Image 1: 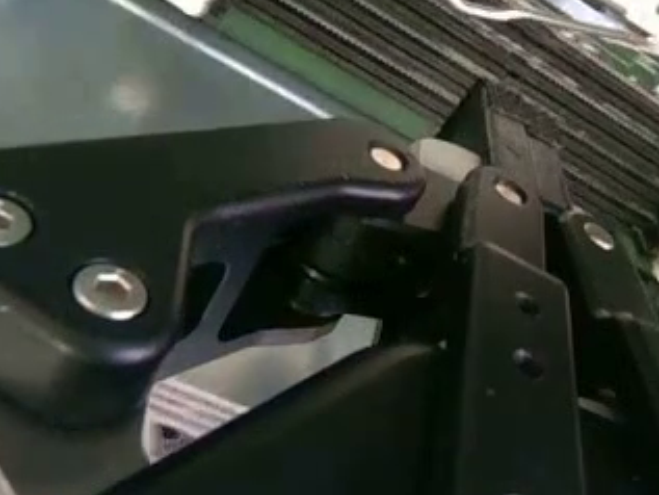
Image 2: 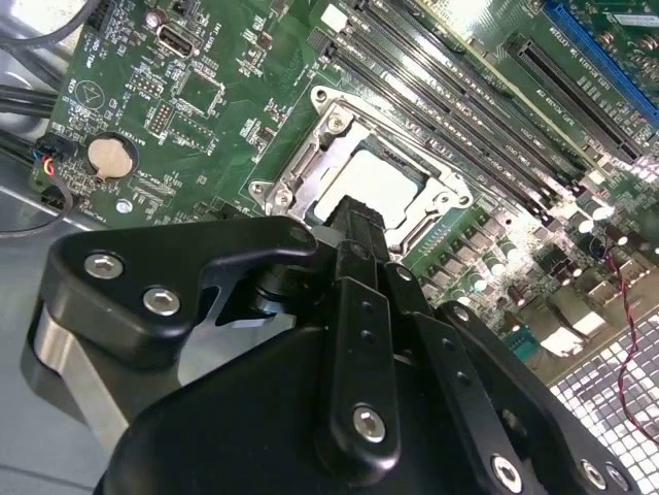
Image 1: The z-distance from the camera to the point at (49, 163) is 3 inches.
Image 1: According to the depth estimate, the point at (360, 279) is 5 inches from the camera.
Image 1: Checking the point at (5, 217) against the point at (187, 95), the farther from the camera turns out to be the point at (187, 95).
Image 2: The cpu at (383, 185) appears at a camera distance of 8 inches.
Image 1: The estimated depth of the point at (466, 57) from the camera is 8 inches.
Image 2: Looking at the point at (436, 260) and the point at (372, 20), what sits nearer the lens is the point at (372, 20).
